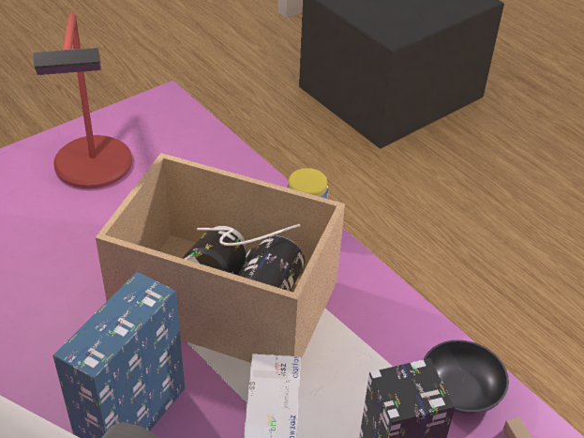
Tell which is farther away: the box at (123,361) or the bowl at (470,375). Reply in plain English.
Between the box at (123,361) and the bowl at (470,375), the more distant from the lens is the bowl.
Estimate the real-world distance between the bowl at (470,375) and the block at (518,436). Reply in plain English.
The Euclidean distance from the bowl at (470,375) to the block at (518,436) measures 12 cm.
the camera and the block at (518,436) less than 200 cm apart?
yes
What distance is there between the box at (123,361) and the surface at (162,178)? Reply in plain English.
A straight line from the box at (123,361) to the surface at (162,178) would be 39 cm long.
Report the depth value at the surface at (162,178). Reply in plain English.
Along the camera's viewing axis, the surface at (162,178) is 135 cm out.
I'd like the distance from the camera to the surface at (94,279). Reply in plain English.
The camera is separated from the surface at (94,279) by 138 cm.
